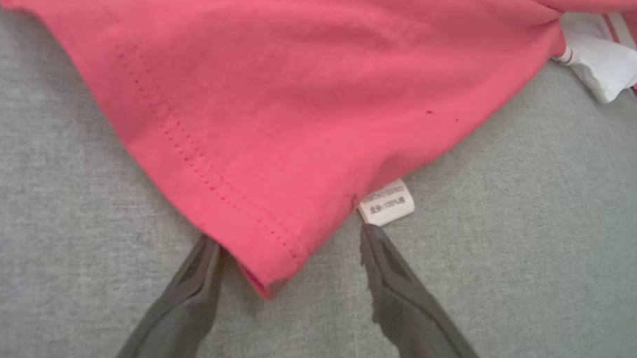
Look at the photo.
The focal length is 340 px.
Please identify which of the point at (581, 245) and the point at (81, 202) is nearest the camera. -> the point at (81, 202)
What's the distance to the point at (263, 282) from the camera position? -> 0.092 meters
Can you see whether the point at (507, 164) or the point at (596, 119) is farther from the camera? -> the point at (596, 119)
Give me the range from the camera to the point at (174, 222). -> 0.097 meters
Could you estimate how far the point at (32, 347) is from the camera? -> 0.071 meters
